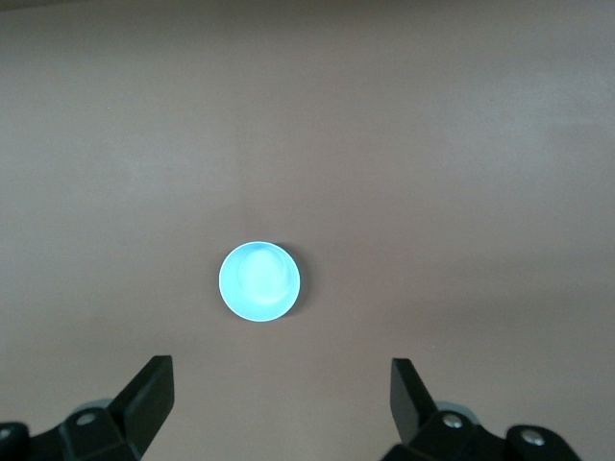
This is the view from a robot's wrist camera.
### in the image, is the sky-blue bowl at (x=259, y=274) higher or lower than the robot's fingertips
The sky-blue bowl at (x=259, y=274) is higher in the image.

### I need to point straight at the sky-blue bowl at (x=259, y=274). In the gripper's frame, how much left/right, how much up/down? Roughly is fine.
You'd move 6 cm to the left and 5 cm down.

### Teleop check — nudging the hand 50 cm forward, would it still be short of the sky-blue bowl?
No

